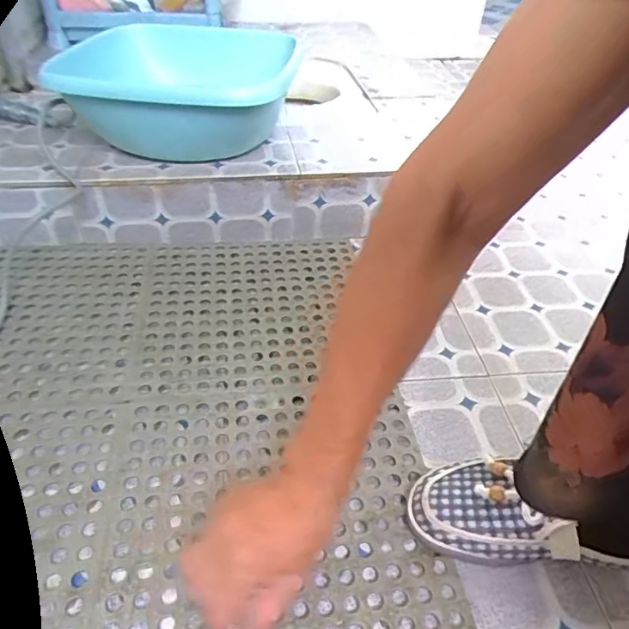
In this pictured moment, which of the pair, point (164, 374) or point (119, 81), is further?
point (119, 81)

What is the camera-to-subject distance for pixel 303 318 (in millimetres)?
648

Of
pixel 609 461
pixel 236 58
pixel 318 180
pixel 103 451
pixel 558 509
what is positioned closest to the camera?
pixel 609 461

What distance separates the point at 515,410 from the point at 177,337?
1.293 feet

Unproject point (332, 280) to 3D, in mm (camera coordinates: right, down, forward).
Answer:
(26, -47, 711)

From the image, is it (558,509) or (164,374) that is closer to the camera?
(558,509)

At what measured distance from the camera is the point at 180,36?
2.947 feet

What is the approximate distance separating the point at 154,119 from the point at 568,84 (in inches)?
23.03

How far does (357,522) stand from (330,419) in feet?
0.469

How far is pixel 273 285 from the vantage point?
0.702m

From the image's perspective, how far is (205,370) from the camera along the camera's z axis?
1.882 feet

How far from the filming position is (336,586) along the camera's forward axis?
41.0 centimetres

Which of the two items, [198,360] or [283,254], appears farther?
[283,254]

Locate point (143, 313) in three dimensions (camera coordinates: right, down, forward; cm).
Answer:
(-21.5, -0.2, 64.4)

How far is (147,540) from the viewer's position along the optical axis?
0.427 metres

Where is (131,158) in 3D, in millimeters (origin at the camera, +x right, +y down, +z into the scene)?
(-272, -231, 761)

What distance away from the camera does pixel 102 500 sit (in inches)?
17.80

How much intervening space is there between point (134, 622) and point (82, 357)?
299 millimetres

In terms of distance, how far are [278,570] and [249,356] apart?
0.929 feet

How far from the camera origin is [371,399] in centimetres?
35.0

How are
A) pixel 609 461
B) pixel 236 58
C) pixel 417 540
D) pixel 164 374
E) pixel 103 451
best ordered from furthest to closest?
pixel 236 58, pixel 164 374, pixel 103 451, pixel 417 540, pixel 609 461

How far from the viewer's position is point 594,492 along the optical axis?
0.295 m

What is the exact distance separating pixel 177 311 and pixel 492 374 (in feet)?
1.284
